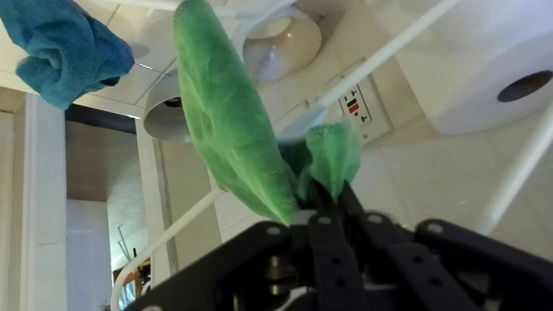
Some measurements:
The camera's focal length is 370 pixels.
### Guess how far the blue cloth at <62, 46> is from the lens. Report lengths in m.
Around 0.446 meters.

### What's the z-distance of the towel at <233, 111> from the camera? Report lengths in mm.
Close to 170 millimeters.

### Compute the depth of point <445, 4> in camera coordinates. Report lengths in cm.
Roughly 28.7 centimeters from the viewpoint.

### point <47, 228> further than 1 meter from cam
Yes.

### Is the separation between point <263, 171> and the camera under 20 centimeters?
Yes.

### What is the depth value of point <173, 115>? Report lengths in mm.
660 millimeters, roughly.

